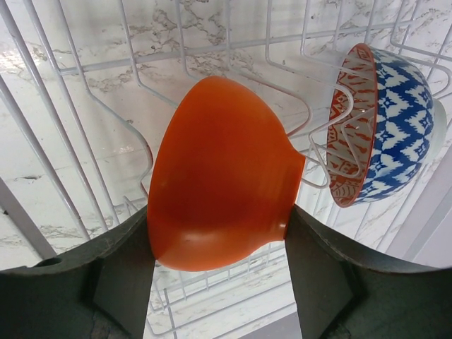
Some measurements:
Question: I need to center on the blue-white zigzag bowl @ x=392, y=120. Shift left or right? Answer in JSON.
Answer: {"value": "right"}

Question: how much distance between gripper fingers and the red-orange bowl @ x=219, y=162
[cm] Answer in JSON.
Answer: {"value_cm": 4.2}

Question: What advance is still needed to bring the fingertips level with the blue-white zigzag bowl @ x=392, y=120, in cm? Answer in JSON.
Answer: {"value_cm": 3.7}

